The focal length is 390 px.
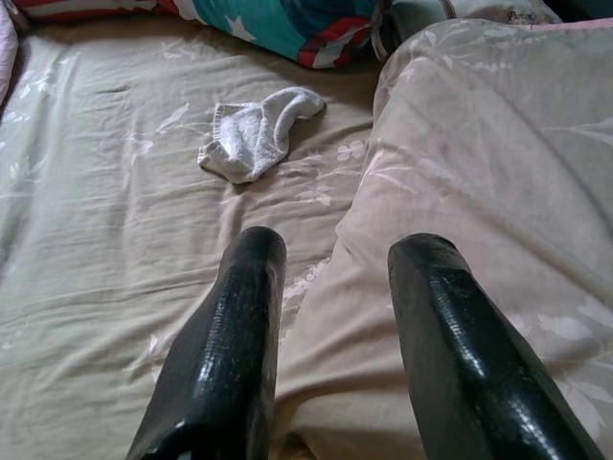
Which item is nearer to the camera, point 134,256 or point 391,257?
point 391,257

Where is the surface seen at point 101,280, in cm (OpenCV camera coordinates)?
(-26.5, 6.1, 47.7)

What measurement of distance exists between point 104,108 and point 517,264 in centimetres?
67.6

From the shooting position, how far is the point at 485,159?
1.270 feet

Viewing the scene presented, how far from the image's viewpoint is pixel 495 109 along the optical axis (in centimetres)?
41.9

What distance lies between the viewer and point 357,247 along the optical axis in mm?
359

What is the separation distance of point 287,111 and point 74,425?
0.472m

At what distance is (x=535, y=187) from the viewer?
354 millimetres

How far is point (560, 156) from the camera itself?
370 mm

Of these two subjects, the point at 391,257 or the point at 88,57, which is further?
the point at 88,57

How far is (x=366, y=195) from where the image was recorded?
40.9cm

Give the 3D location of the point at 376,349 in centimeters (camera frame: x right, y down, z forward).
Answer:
(4.9, 8.9, 29.1)

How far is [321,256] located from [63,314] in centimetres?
31.7

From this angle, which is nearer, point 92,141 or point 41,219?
point 41,219

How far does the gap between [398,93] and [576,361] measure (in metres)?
0.361

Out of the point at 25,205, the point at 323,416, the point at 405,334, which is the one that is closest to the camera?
the point at 405,334

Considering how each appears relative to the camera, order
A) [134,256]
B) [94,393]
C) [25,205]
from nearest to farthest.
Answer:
[94,393], [134,256], [25,205]

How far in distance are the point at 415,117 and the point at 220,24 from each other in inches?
17.33

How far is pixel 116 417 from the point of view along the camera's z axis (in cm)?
38.8

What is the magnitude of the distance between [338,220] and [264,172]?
134 mm

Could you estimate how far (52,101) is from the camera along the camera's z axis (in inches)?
26.79

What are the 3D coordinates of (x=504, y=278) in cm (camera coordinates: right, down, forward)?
(15.5, 3.7, 30.9)

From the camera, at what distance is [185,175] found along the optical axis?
0.562 meters
